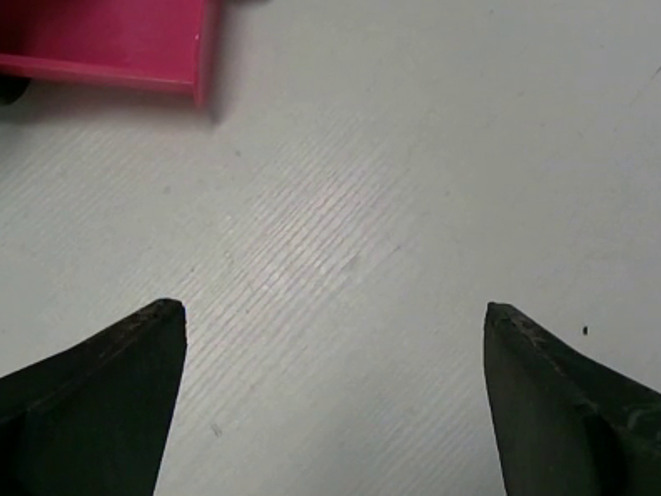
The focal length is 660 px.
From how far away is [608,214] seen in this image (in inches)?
13.15

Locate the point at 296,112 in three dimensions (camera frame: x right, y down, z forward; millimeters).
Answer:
(-18, -71, 347)

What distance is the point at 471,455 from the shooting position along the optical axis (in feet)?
1.012

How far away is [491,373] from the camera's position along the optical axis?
0.454ft

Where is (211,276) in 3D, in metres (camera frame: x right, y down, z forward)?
(-0.059, 0.014, 0.328)

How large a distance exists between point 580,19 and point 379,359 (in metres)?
0.220

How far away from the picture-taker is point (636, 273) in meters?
0.327

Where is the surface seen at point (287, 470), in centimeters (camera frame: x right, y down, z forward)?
(-2.0, 10.4, 30.8)

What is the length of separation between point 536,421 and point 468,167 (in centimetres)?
25.1

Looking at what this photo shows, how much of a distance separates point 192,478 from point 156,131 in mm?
175

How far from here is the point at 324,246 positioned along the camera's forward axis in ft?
1.087

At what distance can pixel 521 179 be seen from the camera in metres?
0.338

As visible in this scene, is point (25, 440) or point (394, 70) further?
point (394, 70)

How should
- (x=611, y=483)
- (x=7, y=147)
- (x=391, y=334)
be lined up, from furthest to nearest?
(x=7, y=147)
(x=391, y=334)
(x=611, y=483)

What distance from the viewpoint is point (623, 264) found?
328 mm

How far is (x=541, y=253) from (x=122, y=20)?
250mm

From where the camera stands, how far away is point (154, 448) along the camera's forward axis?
0.432ft

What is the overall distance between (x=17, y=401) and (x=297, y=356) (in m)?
0.233

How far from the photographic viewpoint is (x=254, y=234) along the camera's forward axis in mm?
333

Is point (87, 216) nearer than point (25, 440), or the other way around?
point (25, 440)

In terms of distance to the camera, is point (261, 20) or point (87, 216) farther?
point (261, 20)

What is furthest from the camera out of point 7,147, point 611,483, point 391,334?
point 7,147

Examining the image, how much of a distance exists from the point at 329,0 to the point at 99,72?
132 mm
